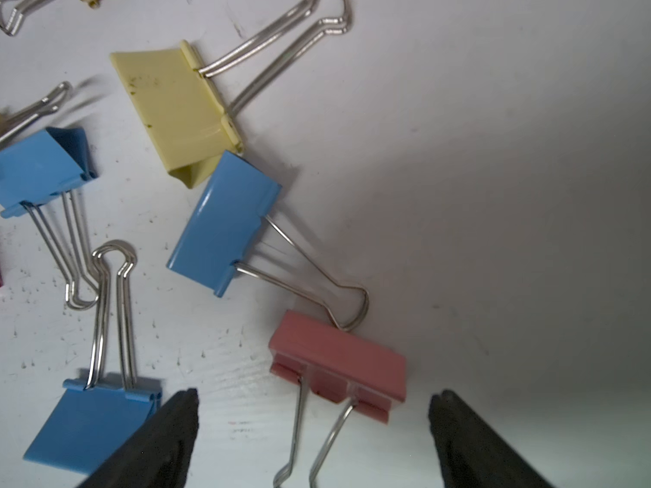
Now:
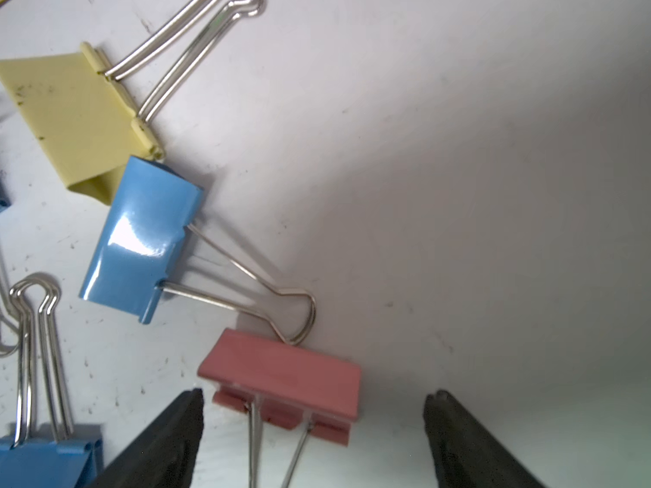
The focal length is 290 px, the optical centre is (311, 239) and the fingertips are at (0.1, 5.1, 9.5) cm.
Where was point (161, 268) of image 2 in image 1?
[238, 251]
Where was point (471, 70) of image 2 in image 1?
[536, 107]
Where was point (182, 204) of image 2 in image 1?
[262, 198]
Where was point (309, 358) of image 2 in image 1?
[359, 344]
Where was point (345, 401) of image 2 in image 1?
[391, 383]
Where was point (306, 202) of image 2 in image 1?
[370, 206]
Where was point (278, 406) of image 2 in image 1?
[330, 380]
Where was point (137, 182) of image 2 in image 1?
[227, 175]
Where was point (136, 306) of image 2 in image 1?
[212, 280]
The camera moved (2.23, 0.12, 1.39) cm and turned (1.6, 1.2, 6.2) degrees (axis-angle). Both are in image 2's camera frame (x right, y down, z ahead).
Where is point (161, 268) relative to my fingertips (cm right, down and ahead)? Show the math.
In image 1: (238, 251)
Lens distortion: small
Corrected for the turn = (238, 251) rotated by (-1.6, -1.2, -6.2) degrees = (234, 267)
Disparity in x = 234 − 161 = 73 px
Pixels from centre = 234 − 311 = -77 px
Depth = (focal length × move right − pixels from centre × move ahead) / disparity = (290 × 2.23 − (-77) × 1.39) / 73 = (646.7 − (-107.03)) / 73 = 753.73 / 73 = 10.3 cm
Right of the camera = (x − centre x) × depth / focal length = (161 − 311) × 10.3 / 290 = -5.3 cm
Down from the camera = (y − centre y) × depth / focal length = (268 − 239) × 10.3 / 290 = 1.0 cm
From the fingertips = (right, down, depth) − fingertips = (-5.3, 1.0, 10.3) − (0.1, 5.1, 9.5) = (-5.4, -4.1, 0.8) cm
Between the fingers? no
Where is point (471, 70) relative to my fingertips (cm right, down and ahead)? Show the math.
In image 1: (536, 107)
Lens distortion: small
Corrected for the turn = (536, 107) rotated by (-1.6, -1.2, -6.2) degrees = (509, 96)
Disparity in x = 509 − 471 = 38 px
Pixels from centre = 509 − 311 = 198 px
Depth = (focal length × move right − pixels from centre × move ahead) / disparity = (290 × 2.23 − 198 × 1.39) / 38 = (646.7 − 275.22) / 38 = 371.48 / 38 = 9.8 cm
Right of the camera ≈ 5.4 cm
Down from the camera ≈ -5.3 cm
From the fingertips = (right, down, depth) − fingertips = (5.4, -5.3, 9.8) − (0.1, 5.1, 9.5) = (5.3, -10.4, 0.3) cm
Between the fingers? no
